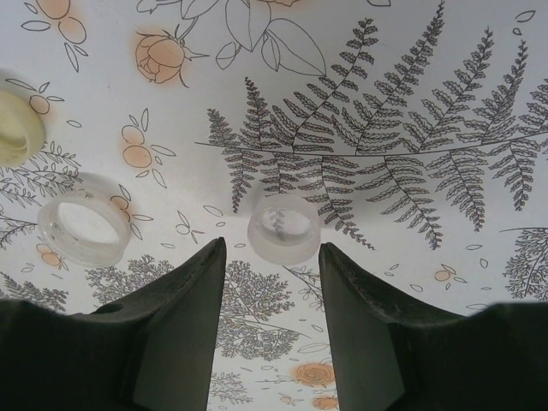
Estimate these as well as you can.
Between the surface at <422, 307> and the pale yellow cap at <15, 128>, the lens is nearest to the surface at <422, 307>.
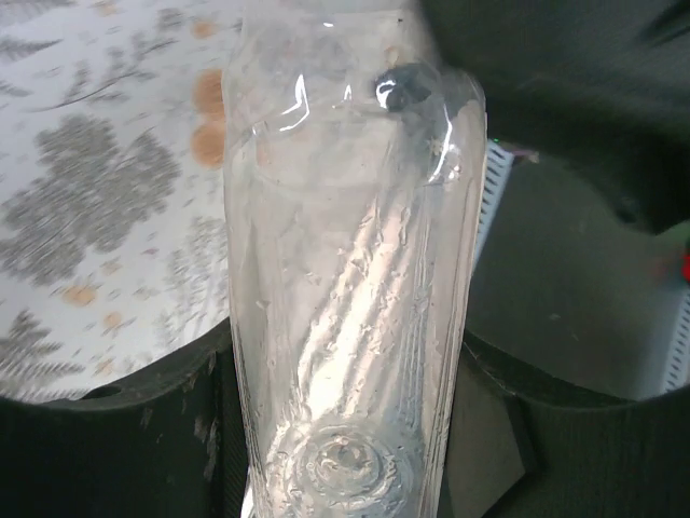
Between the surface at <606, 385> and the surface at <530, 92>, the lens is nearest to the surface at <530, 92>.
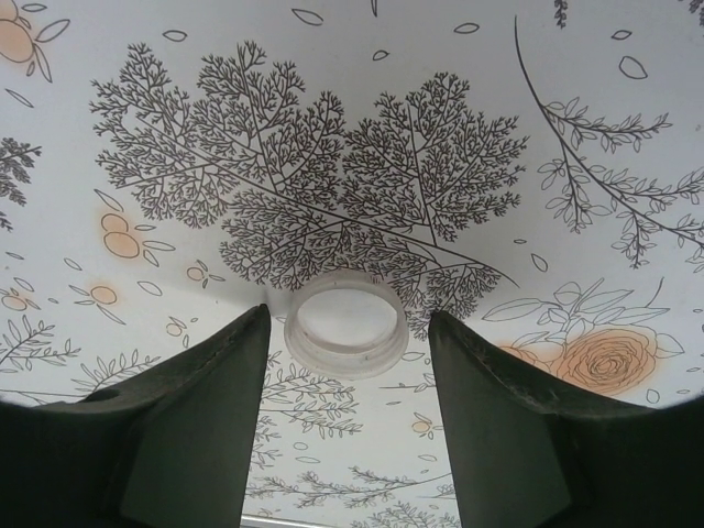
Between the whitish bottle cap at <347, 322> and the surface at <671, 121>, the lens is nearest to the surface at <671, 121>.
